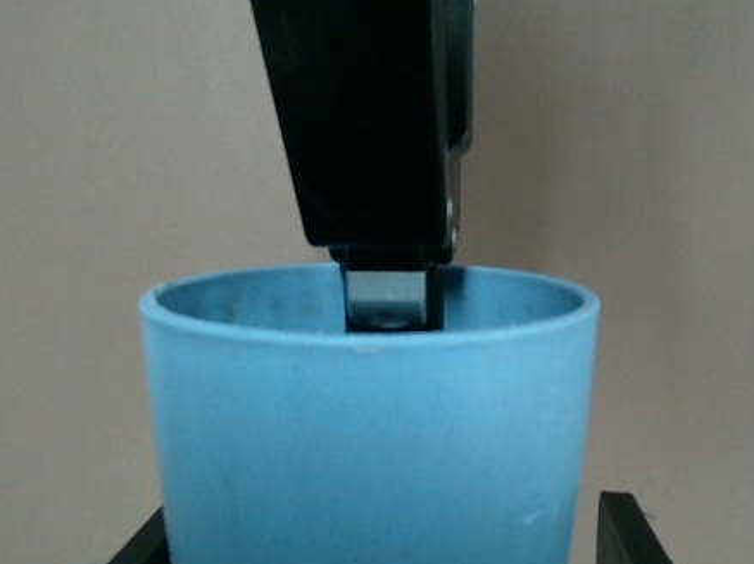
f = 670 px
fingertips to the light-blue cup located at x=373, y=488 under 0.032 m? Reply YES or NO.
NO
